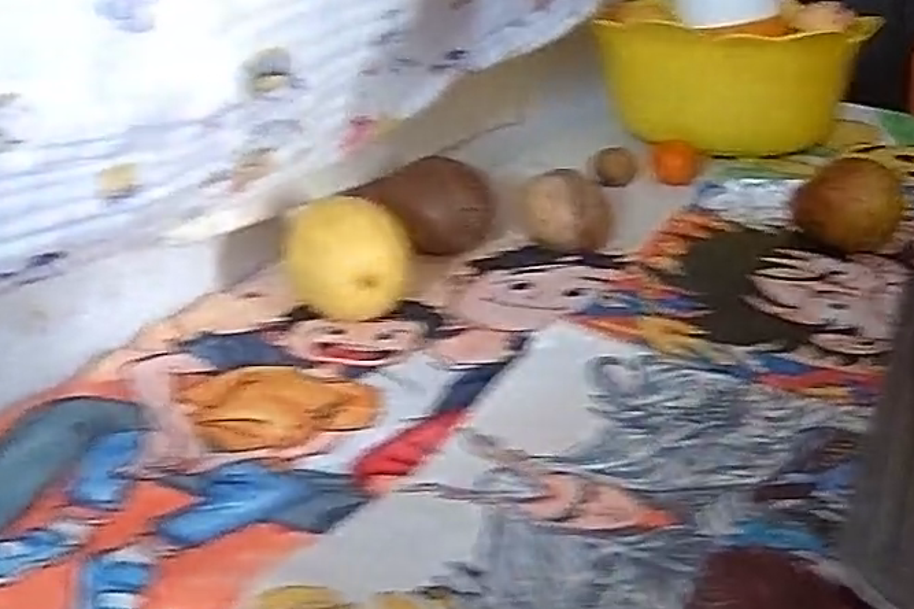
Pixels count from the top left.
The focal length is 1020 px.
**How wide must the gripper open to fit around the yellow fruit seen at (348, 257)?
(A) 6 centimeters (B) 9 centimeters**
A

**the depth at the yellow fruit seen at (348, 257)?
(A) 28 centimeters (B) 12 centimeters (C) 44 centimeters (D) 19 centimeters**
C

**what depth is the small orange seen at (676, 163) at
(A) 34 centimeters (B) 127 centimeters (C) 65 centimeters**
C

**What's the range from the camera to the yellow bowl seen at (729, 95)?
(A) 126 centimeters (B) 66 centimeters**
B

